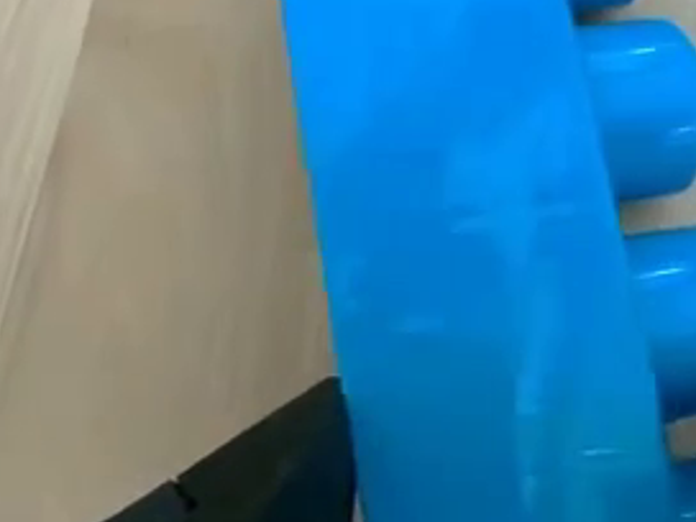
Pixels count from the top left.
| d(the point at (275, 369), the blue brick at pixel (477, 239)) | 0.054 m |
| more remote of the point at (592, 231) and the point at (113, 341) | the point at (113, 341) |
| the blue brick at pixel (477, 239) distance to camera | 0.093 m |
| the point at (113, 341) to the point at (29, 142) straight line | 0.039 m |
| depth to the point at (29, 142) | 0.153 m |
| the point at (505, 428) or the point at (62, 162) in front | the point at (505, 428) |
